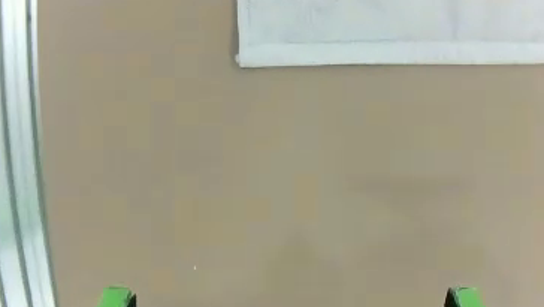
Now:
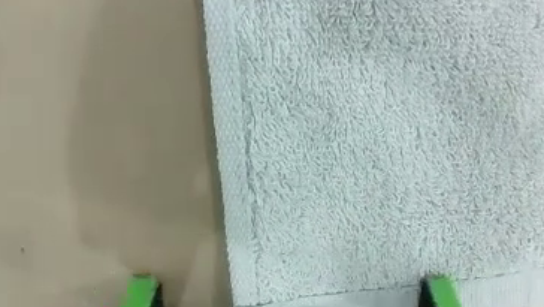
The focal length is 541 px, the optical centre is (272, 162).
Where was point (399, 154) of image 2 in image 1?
out of view
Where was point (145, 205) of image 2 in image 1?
[207, 6]
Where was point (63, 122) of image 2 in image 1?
out of view
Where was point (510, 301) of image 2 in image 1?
[354, 62]
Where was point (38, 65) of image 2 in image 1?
out of view
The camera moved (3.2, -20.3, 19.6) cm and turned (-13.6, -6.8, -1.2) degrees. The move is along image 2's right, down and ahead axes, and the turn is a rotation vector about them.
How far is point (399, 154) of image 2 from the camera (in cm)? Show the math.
Same point in image 1: out of view, so can't triangulate
Depth by eye ≈ 13.4 cm
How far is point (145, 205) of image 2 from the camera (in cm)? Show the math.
Same point in image 1: (207, 6)
Lens distortion: small
Corrected for the turn = (207, 6) rotated by (13.6, 6.8, 1.2) degrees = (273, -146)
Parallax in y = -146 − 205 = -351 px
Pixels from centre = -146 − 162 = -308 px
Depth = (focal length × move down − pixels from centre × move ahead) / parallax = (541 × (-20.3) − (-308) × 19.6) / (-351) = (-10982.3 − (-6036.8)) / (-351) = -4945.5 / (-351) = 14.1 cm
